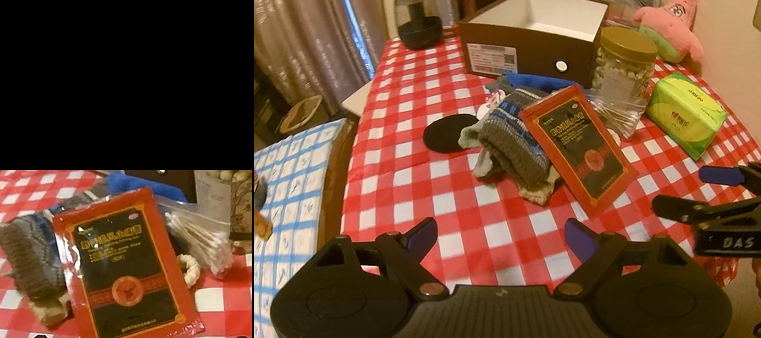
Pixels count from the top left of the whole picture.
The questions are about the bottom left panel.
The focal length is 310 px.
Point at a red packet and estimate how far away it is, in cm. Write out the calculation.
Location: (128, 274)
Opposite edges: (72, 293), (178, 259)
Apparent span = sqrt((178 - 72)**2 + (293 - 259)**2) = 111 px
Actual span ~ 10.5 cm
Distance from the camera = focal length * actual span / apparent span = 310 * 10.5 / 111 = 29.3 cm
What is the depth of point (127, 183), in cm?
40.8
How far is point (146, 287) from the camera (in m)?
0.286
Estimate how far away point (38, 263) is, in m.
0.293
